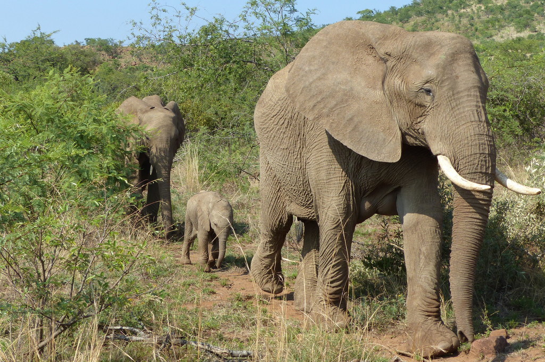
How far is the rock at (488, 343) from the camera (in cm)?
932.0
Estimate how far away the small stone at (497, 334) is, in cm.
980.5
